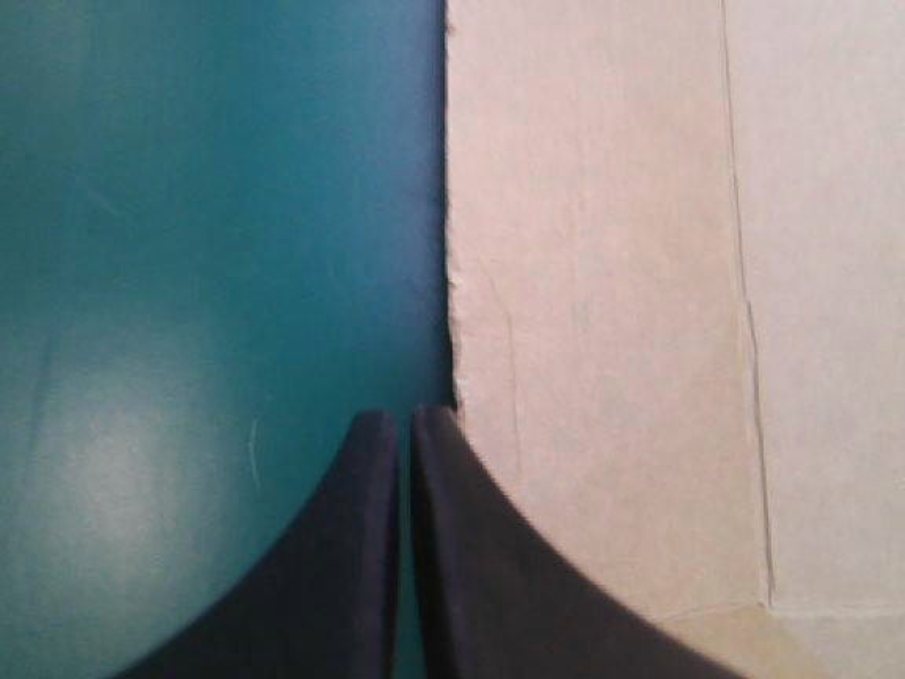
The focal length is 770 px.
**Question:** I'm aiming for the box seen at x=607, y=272: left or right from here?
a) right b) left
**Answer:** a

**Question:** how far is the box seen at x=607, y=272 in front of gripper along the direction its pointing
a) 127 millimetres b) 553 millimetres c) 338 millimetres d) 207 millimetres
**Answer:** a

